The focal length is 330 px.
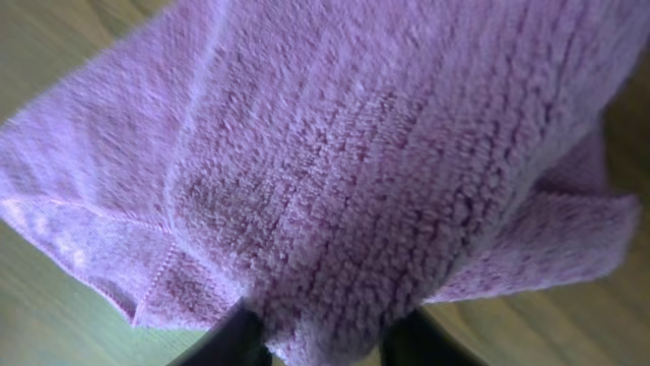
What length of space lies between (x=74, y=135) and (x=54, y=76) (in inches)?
1.08

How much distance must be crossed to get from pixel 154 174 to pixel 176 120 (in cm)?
2.9

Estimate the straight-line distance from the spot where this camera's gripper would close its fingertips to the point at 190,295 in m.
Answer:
0.09

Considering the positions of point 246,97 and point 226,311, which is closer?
point 246,97

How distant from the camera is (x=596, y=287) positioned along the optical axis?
0.12m

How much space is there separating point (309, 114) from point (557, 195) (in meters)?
0.09

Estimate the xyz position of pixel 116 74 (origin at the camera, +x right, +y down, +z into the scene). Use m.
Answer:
(-0.090, -0.047, 0.142)

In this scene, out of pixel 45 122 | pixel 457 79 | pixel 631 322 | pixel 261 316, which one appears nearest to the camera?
pixel 261 316

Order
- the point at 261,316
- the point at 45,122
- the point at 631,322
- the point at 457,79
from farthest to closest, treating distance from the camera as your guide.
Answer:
the point at 45,122, the point at 631,322, the point at 457,79, the point at 261,316

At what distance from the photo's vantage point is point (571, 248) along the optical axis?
0.11 metres

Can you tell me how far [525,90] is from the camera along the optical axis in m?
0.10

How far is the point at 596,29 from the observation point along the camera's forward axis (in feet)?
0.31

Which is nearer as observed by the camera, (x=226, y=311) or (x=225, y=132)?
(x=225, y=132)

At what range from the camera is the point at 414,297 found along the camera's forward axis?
85 mm

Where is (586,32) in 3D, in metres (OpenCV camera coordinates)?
(0.077, -0.043, 0.095)

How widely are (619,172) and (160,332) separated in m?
0.23

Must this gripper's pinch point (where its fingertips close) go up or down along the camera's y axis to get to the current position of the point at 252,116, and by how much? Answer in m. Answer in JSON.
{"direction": "up", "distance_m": 0.059}

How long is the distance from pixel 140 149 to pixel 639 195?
19.6cm

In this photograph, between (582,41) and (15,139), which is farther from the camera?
(15,139)

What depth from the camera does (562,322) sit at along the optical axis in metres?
0.13

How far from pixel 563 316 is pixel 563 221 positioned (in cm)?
4.9

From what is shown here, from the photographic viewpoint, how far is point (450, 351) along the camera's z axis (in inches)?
2.24

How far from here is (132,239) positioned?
6.56 inches

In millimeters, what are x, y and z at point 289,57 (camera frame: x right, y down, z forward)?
(-12, -45, 119)

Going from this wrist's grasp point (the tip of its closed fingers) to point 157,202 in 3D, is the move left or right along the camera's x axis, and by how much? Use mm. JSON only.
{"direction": "left", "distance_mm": 77}

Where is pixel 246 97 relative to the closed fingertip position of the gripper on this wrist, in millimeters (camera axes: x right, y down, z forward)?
(-28, -67, 29)

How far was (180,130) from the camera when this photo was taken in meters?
0.14
